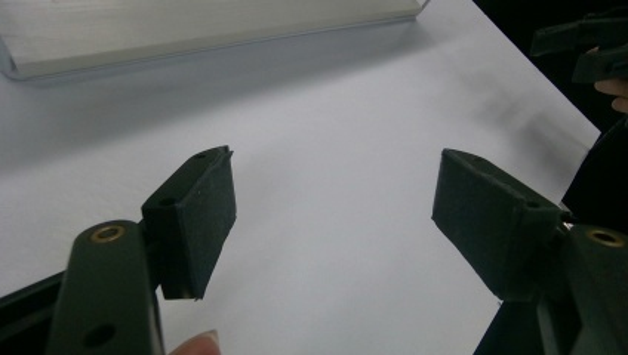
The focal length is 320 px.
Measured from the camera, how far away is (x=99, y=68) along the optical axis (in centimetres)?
19.0

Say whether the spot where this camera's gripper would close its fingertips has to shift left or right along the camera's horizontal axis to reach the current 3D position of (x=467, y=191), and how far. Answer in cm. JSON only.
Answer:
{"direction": "right", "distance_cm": 4.0}

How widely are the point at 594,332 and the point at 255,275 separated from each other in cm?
14.4

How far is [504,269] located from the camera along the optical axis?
0.08 m

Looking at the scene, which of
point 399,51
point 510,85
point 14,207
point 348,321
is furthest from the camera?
point 510,85

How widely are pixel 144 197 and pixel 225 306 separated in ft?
0.23

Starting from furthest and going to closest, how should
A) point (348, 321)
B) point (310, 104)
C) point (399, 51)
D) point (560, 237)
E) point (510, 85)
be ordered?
point (510, 85)
point (399, 51)
point (310, 104)
point (348, 321)
point (560, 237)

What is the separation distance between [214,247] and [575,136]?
52.1 cm

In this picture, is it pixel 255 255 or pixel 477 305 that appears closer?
pixel 255 255

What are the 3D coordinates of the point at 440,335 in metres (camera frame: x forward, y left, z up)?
(0.202, -0.080, -0.099)

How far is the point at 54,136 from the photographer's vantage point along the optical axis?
0.16 m

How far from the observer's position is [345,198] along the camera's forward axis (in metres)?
0.22

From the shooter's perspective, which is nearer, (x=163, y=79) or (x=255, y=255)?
(x=255, y=255)

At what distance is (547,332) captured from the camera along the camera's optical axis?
0.07 meters

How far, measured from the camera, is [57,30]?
0.18 meters

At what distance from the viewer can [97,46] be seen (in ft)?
0.60

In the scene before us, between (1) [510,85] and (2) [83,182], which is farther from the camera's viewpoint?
(1) [510,85]

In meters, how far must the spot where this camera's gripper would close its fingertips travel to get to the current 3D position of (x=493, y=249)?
0.05

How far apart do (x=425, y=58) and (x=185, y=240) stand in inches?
14.25

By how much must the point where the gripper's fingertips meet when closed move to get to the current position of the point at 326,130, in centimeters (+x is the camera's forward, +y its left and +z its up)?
(13.7, -0.5, 3.1)

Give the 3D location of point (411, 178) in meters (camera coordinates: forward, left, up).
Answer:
(0.260, -0.078, 0.000)

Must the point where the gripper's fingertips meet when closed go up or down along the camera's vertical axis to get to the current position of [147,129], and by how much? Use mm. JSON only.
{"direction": "up", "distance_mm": 23}

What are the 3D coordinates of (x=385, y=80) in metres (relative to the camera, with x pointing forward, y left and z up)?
(0.310, -0.069, 0.094)

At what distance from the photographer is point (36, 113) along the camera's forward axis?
6.43 inches

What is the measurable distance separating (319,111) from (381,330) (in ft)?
0.52

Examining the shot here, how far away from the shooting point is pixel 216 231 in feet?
0.31

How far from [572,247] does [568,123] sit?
0.50m
